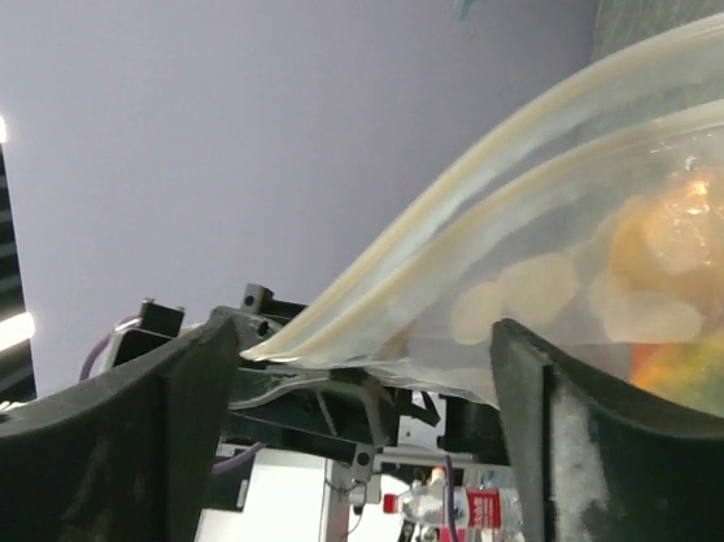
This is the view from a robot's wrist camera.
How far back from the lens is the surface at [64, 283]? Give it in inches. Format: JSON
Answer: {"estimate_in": 32.5}
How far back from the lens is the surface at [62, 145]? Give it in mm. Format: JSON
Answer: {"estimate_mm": 765}
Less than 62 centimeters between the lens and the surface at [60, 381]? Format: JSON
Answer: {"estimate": false}
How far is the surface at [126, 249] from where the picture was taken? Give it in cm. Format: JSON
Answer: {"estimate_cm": 79.8}
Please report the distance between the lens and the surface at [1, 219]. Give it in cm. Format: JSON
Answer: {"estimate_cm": 271.0}
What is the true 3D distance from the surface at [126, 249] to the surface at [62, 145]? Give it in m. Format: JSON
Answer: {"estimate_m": 0.175}
